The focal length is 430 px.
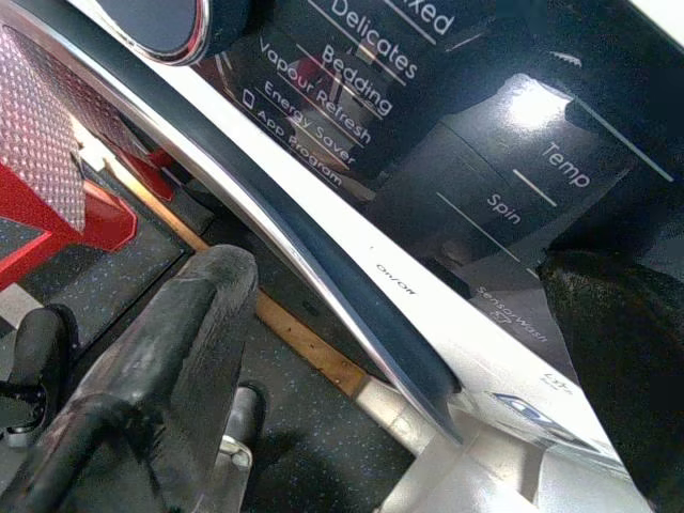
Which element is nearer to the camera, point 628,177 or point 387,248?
point 628,177

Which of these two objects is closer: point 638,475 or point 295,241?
point 638,475

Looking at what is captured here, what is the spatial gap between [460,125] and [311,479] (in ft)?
2.10

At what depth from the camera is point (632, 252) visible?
9.2 centimetres

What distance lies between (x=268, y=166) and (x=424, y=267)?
6.6cm

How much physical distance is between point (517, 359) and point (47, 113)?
1.081 ft

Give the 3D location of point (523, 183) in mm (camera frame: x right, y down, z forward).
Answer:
(38, -14, 91)

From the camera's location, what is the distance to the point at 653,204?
0.08 metres

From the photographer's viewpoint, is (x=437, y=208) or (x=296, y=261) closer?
(x=437, y=208)

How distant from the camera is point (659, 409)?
64mm

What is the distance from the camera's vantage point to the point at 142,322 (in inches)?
2.49

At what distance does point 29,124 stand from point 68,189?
0.07 meters

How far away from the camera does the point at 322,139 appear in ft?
0.38

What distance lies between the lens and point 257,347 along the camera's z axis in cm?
64.4

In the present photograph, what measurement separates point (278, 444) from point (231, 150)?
563mm

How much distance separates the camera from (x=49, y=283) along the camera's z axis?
63.3 cm

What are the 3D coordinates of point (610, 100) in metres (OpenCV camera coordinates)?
(0.044, -0.025, 0.071)

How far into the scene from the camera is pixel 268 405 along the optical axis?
63.2 cm

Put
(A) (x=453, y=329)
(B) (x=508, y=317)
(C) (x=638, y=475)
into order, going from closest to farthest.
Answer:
(C) (x=638, y=475) < (B) (x=508, y=317) < (A) (x=453, y=329)

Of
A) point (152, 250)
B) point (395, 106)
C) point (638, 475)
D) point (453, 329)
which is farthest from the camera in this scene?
point (152, 250)

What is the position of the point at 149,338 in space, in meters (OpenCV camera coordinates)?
(-0.027, 0.012, 0.060)

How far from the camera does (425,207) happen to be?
112mm

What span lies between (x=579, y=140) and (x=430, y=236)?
0.159 feet
